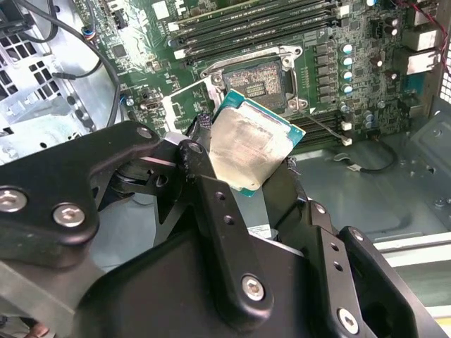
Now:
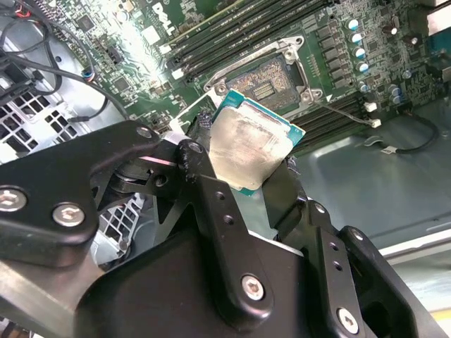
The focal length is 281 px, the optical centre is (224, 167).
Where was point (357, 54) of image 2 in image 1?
[345, 76]
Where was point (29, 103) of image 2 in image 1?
[15, 47]
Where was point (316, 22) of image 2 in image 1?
[316, 39]
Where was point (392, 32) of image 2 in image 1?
[378, 64]
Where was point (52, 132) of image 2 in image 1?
[34, 82]
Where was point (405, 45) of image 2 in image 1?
[385, 78]
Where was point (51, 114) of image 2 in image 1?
[35, 63]
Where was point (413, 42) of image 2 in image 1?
[392, 77]
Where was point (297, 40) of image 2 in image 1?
[296, 50]
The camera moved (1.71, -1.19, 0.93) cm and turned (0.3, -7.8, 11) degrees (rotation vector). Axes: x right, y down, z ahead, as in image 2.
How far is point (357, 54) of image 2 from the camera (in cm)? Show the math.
Match in image 1: (345, 76)
Lens distortion: small
Without the rotation = (345, 76) rotated by (-0.3, 7.8, -11) degrees = (371, 45)
Parallax in x = 371 - 357 = 14 px
Pixels from centre = 371 - 224 = 147 px
Depth = (focal length · move right - pixels from centre · move ahead) / parallax = (281 · 1.71 - 147 · 0.93) / 14 = (480.51 - 136.71) / 14 = 343.8 / 14 = 24.6 cm
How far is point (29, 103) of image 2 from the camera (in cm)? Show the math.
Match in image 1: (15, 47)
Lens distortion: small
Without the rotation = (15, 47) rotated by (-0.3, 7.8, -11) degrees = (53, 94)
Parallax in x = 53 - 29 = 24 px
Pixels from centre = 53 - 224 = -171 px
Depth = (focal length · move right - pixels from centre · move ahead) / parallax = (281 · 1.71 - (-171) · 0.93) / 24 = (480.51 - (-159.03)) / 24 = 639.54 / 24 = 26.6 cm
